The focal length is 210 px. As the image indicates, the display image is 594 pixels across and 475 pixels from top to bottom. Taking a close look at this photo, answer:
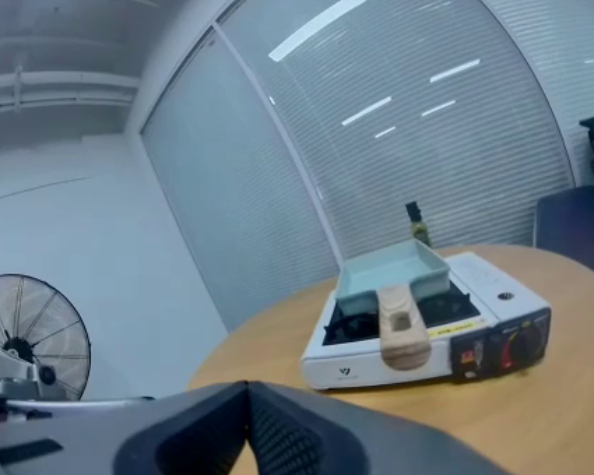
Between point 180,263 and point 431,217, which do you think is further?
point 180,263

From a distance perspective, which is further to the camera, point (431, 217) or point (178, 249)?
point (178, 249)

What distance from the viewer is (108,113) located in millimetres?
1484

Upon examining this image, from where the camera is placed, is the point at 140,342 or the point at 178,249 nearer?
the point at 140,342

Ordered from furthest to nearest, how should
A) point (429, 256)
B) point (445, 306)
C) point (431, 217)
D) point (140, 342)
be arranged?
point (140, 342)
point (431, 217)
point (429, 256)
point (445, 306)

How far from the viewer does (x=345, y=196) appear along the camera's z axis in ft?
3.150

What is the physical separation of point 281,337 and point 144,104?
6.569 feet

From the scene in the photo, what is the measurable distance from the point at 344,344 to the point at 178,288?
58.53 inches

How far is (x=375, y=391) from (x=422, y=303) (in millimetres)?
141

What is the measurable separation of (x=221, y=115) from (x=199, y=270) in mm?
1104

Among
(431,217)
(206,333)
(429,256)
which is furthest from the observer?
(206,333)

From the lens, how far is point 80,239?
38.47 inches

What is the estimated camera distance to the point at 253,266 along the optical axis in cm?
126.1

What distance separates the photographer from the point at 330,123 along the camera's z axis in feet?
2.994

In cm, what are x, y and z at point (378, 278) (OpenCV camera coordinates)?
(15.5, 7.4, 39.6)

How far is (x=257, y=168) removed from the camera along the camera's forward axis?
110.1 centimetres

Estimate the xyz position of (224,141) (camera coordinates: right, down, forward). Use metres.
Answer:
(-0.397, -0.568, 1.149)

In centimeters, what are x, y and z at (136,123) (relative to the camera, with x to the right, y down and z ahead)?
(-132.8, -107.3, 144.2)

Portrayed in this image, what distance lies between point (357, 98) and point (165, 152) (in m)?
1.335

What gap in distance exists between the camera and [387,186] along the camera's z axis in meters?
0.880

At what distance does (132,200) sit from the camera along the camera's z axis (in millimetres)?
1382

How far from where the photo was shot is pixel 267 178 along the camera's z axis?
109.3 centimetres

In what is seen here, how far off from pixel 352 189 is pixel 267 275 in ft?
2.195
